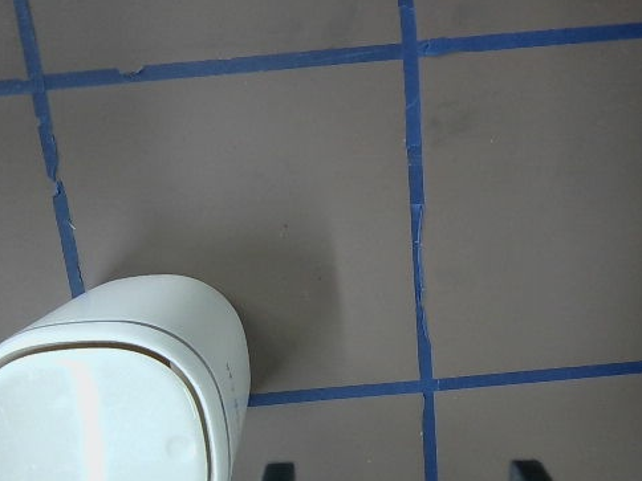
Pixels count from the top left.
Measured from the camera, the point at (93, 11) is 40.1 cm away.
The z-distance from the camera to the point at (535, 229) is 42.1 cm.
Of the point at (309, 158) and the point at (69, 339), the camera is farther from the point at (309, 158).
